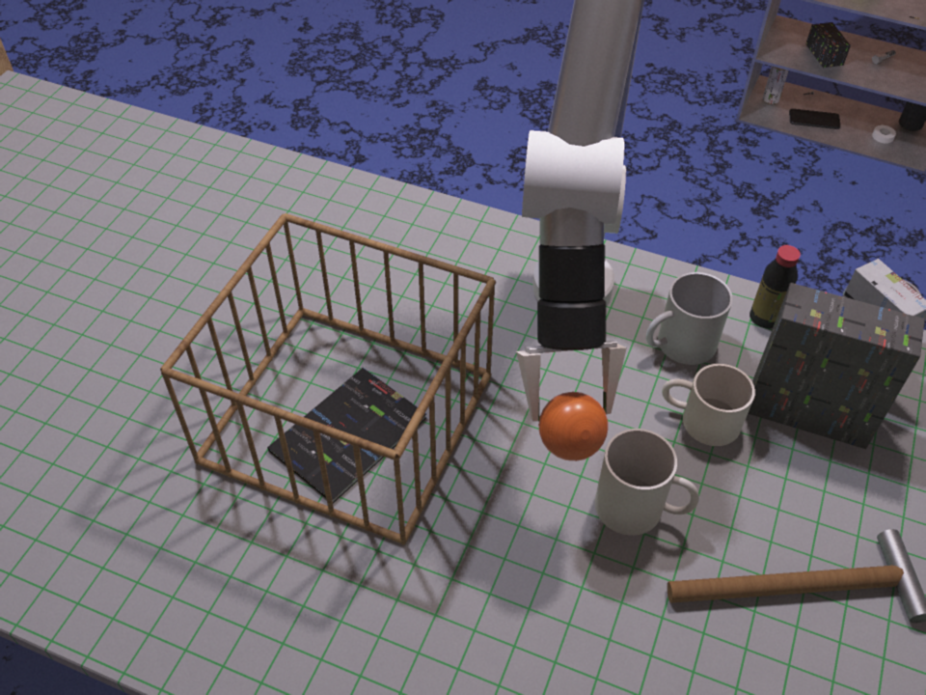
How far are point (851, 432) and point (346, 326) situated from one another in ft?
2.337

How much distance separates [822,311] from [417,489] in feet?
1.784

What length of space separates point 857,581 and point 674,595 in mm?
221

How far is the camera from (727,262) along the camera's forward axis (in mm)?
2675

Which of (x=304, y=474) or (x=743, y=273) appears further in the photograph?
(x=743, y=273)

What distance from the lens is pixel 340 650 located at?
1.129 m

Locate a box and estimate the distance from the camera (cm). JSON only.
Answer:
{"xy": [834, 365], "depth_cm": 121.8}

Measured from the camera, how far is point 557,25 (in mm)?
3399

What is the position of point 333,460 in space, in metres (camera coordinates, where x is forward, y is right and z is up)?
(1.281, -0.170, -0.149)

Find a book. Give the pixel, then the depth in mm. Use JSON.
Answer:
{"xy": [354, 415], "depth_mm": 1327}

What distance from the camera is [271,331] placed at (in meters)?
1.434

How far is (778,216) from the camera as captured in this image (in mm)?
2792

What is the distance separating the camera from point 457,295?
4.194 feet

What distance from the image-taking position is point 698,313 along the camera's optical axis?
1433mm

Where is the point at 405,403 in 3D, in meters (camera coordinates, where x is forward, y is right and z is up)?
(1.340, -0.079, -0.077)

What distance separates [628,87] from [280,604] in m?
0.749

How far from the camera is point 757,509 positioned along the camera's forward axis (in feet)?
4.105

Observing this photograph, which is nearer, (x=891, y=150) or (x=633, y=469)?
(x=633, y=469)

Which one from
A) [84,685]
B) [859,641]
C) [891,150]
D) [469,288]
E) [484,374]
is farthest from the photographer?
[891,150]
